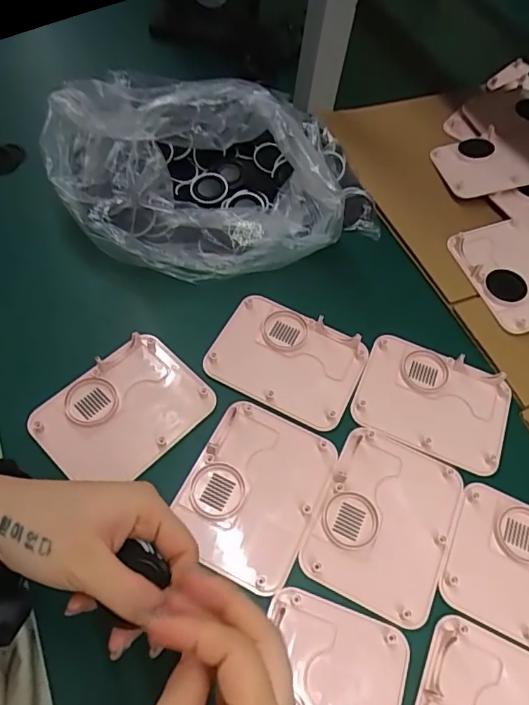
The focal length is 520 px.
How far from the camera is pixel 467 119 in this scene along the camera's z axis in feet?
2.14

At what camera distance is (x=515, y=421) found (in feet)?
1.45

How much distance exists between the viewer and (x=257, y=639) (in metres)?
0.23

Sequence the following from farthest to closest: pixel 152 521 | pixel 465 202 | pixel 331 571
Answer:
1. pixel 465 202
2. pixel 331 571
3. pixel 152 521

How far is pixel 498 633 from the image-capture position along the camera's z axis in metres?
0.35

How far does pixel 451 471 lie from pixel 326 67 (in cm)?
57.7

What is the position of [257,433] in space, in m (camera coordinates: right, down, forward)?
(-0.005, 0.065, 0.417)

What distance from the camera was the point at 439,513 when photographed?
15.53 inches

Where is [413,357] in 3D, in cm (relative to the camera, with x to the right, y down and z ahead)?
(13.5, 0.4, 46.8)

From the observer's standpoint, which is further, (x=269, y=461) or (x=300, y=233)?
(x=300, y=233)

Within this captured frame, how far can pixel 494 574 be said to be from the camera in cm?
37.6

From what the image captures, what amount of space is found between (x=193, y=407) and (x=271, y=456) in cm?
7.6

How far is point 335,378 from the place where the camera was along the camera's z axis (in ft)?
1.48

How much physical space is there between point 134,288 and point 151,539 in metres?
0.28

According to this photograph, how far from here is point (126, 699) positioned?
1.054 feet

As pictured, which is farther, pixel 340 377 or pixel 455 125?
pixel 455 125

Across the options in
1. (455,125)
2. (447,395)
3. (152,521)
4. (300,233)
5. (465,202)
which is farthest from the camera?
(455,125)

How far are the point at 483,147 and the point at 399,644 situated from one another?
20.82 inches

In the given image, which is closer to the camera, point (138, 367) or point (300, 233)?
point (138, 367)

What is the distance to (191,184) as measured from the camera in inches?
21.68

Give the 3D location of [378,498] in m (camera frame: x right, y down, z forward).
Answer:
(0.088, 0.113, 0.399)

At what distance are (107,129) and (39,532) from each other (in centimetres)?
38.9

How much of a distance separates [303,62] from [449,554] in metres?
0.61
